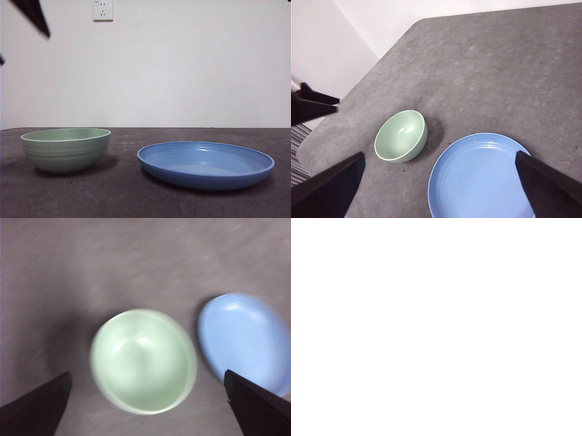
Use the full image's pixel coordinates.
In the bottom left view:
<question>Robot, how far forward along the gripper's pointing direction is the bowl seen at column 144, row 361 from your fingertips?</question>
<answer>approximately 17.7 centimeters</answer>
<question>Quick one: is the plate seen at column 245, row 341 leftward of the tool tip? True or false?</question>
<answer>false</answer>
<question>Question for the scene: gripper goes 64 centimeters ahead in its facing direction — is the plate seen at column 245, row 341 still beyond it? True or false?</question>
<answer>false</answer>
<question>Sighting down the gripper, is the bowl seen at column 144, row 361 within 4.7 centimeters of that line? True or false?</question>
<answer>false</answer>
